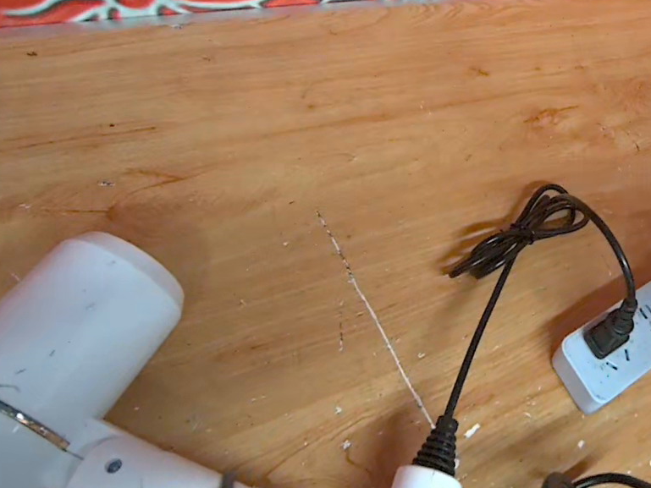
[request] What's the depth of point x=311, y=378 in this frame?
[A] 0.36 metres [B] 0.23 metres
[reply] [A]
[request] What's the camera depth reading for point x=296, y=456?
[A] 0.16 metres [B] 0.71 metres [C] 0.34 metres
[reply] [C]
[request] From this vantage point, how far off is point x=254, y=359?
[A] 1.68 metres [B] 0.36 metres [C] 0.78 metres [D] 3.62 metres
[reply] [B]
[request] Which is the closer of the two, point x=190, y=191 or point x=433, y=54?
[A] point x=433, y=54 [B] point x=190, y=191
[reply] [B]
[request] What is the depth value of point x=545, y=183?
[A] 0.82 metres [B] 0.42 metres
[reply] [B]
[request] Report the point-to-point distance between point x=173, y=249 and point x=296, y=456.
[A] 0.24 metres [B] 0.14 metres [C] 0.08 metres [D] 0.05 metres
[reply] [B]
